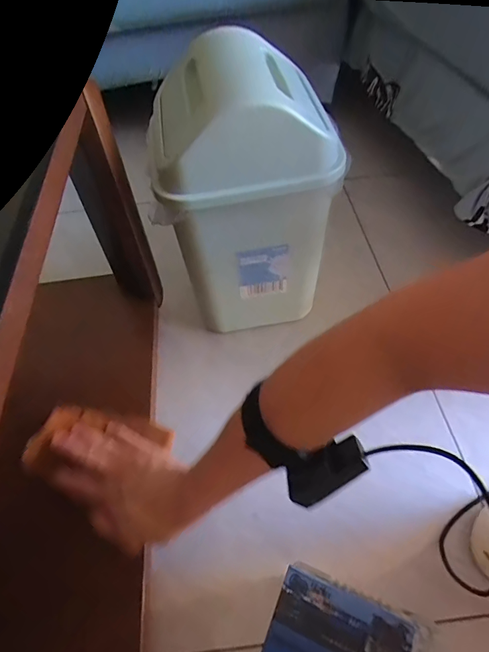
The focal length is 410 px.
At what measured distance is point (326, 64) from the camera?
1.023m

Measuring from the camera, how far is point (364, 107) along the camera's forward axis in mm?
897

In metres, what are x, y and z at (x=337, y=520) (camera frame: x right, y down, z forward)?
(0.113, 0.236, 0.502)

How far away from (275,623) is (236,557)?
112mm

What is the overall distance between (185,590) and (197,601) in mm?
18

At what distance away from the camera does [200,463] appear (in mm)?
370

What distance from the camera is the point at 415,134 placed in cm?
74.0

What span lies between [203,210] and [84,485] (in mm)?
325

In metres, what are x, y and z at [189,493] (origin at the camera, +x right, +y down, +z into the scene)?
(-0.049, 0.149, 0.368)

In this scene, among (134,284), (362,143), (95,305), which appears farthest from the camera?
(362,143)

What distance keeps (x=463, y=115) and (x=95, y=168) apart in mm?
552

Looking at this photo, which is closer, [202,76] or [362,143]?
[202,76]

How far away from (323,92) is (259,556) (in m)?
1.071

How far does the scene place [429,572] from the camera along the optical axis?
47.1 centimetres

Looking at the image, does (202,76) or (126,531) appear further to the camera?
(202,76)

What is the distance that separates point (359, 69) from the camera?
0.895m

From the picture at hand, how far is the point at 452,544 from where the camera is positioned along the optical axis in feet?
1.562

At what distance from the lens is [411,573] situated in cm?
47.3

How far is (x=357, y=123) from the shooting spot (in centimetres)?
95.0

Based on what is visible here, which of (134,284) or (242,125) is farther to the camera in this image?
(134,284)

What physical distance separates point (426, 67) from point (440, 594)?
756 mm

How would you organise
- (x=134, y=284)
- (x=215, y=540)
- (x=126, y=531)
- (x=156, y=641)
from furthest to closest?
(x=134, y=284) → (x=215, y=540) → (x=156, y=641) → (x=126, y=531)

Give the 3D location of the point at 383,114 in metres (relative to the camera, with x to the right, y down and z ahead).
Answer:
(0.286, -0.436, 0.853)
